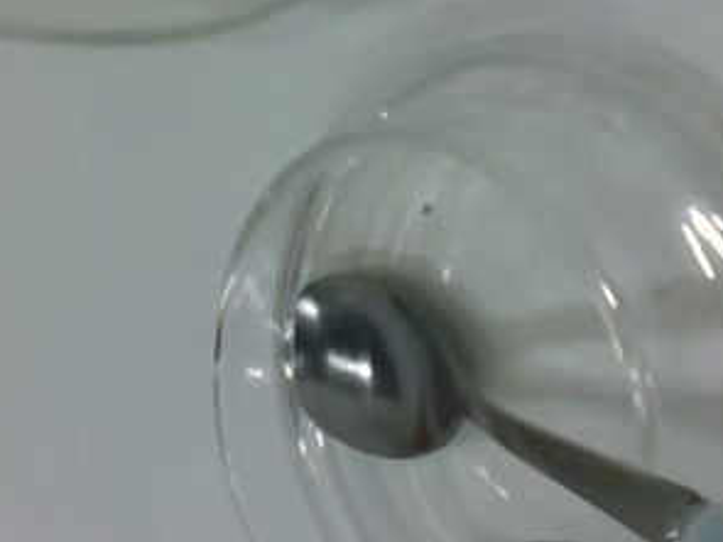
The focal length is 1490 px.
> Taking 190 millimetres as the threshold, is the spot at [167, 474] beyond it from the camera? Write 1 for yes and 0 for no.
1
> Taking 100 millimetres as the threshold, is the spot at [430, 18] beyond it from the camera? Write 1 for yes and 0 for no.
1
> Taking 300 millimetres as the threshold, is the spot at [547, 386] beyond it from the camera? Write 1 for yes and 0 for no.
0
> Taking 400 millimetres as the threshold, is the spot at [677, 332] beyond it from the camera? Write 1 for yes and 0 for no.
0
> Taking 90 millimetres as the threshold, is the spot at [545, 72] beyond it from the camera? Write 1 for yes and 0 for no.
1
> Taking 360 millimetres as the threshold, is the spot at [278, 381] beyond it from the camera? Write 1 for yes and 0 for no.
0
